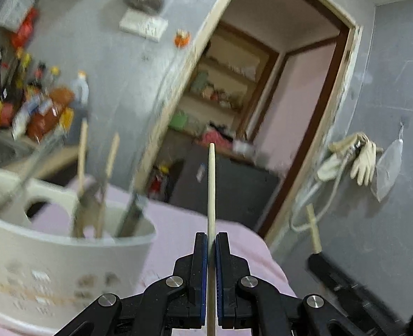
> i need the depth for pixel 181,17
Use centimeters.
It's about 67.4cm away.
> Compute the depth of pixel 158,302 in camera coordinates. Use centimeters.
I'd say 6.5cm.
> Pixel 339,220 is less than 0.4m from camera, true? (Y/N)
N
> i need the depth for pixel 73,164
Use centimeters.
Roughly 57.9cm.
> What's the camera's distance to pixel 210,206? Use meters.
0.133m.
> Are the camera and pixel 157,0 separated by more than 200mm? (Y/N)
Y
